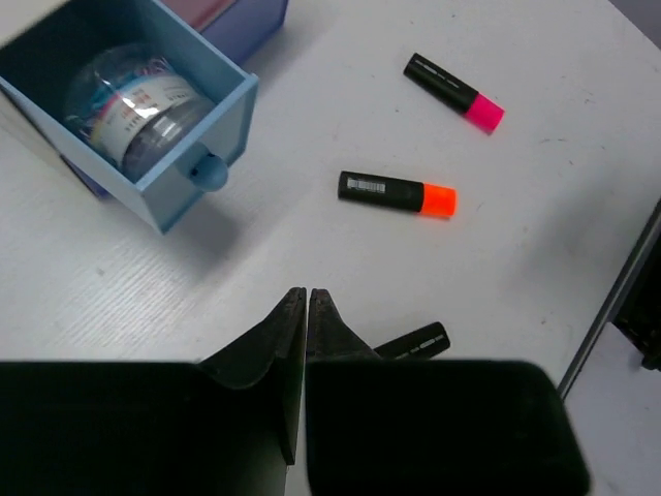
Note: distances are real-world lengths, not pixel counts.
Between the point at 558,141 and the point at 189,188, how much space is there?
0.390 metres

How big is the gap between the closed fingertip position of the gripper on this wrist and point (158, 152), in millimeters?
96

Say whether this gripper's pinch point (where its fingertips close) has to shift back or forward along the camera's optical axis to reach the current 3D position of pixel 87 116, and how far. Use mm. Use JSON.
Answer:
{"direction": "forward", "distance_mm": 38}

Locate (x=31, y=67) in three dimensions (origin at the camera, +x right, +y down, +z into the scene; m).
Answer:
(-0.124, -0.079, 0.171)

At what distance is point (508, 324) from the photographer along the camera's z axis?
0.363 meters

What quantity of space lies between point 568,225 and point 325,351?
40.3cm

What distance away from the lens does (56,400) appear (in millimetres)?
32

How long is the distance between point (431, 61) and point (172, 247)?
0.962 feet

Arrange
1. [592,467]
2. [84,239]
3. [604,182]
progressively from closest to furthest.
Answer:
1. [84,239]
2. [592,467]
3. [604,182]

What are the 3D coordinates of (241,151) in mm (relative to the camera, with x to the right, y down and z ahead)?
(-50, -61, 246)

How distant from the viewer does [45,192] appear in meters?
0.292

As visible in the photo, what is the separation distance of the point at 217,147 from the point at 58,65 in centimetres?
7.8

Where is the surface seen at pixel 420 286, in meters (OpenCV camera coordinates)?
(0.084, 0.030, 0.349)

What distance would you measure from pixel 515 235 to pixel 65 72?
36.9 centimetres

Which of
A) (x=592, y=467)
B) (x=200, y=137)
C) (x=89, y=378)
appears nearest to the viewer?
(x=89, y=378)

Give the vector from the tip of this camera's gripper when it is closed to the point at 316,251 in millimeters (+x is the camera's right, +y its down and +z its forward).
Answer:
(0, -17, 183)

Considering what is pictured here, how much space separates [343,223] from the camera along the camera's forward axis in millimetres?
344

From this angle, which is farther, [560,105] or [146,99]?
[560,105]

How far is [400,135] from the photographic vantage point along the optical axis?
376mm

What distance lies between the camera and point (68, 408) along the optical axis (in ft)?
0.103

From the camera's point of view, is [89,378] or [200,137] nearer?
[89,378]

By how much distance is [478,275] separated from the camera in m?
0.365

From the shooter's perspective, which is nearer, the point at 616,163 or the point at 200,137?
the point at 200,137

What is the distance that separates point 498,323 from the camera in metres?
0.360

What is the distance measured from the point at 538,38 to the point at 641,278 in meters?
0.279

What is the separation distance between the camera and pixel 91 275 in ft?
0.945

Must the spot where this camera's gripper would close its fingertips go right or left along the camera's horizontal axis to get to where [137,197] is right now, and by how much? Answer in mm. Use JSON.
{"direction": "left", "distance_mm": 72}
